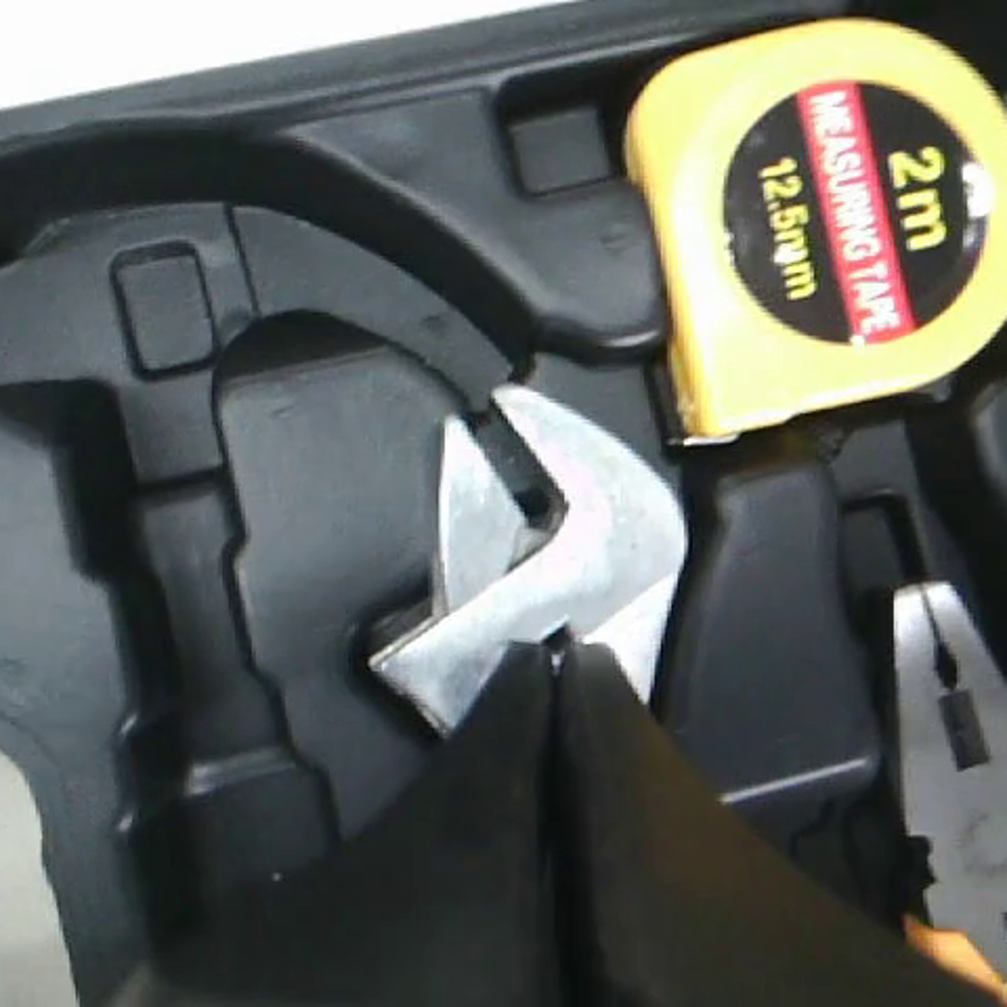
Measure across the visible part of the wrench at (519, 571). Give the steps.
Real size: about 3.2 cm
Opposite edges: (439, 546), (666, 619)
Size in pixels = sqrt((666 - 439)^2 + (619 - 546)^2) = 238 px
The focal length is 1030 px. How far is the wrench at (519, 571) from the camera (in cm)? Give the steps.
Depth = focal length * real size / size in pixels = 1030 * 3.2 / 238 = 13.8 cm
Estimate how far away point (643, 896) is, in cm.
6.7
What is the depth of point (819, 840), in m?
0.160
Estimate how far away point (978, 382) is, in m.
0.147
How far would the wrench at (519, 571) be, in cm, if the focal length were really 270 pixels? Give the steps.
Depth = focal length * real size / size in pixels = 270 * 3.2 / 238 = 3.6 cm
